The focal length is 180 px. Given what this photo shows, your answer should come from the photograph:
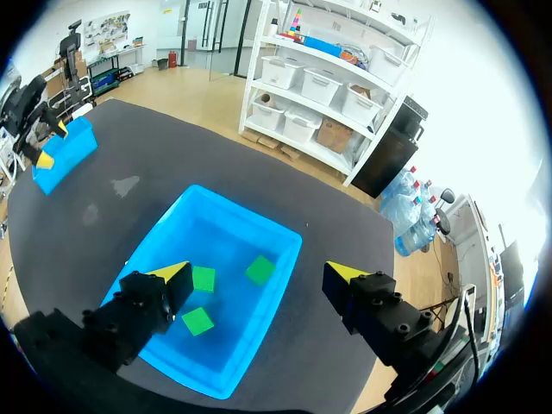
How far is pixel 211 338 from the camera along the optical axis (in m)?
0.184

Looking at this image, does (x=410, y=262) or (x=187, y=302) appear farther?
(x=410, y=262)

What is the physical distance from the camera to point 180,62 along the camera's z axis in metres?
2.802

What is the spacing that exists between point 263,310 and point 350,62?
146.0 cm

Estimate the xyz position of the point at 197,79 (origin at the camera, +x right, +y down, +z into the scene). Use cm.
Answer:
(-114.9, -206.4, 244.1)

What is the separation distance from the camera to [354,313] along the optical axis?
6.7 centimetres

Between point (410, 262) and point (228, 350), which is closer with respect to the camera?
point (228, 350)

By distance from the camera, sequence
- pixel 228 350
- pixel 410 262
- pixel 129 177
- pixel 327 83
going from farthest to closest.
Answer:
pixel 410 262
pixel 327 83
pixel 129 177
pixel 228 350

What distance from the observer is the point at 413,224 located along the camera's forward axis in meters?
0.992

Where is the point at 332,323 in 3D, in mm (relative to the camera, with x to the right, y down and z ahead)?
(108, 195, 229)

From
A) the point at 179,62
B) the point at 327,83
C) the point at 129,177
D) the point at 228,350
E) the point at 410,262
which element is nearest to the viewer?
the point at 228,350

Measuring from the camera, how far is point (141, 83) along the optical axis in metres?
2.237

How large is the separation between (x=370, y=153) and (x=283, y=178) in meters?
1.188

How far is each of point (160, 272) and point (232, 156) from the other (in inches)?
13.62

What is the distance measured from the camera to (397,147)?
109.3cm

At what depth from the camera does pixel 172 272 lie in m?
0.085

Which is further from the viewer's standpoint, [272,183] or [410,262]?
[410,262]

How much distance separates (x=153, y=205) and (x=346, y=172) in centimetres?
148.6

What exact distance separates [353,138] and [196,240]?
171.3 cm

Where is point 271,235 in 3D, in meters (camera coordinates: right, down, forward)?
(0.009, 0.045, 0.241)

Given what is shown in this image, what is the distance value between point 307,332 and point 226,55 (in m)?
3.821

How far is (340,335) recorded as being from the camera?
0.216 m

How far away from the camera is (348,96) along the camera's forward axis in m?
1.026
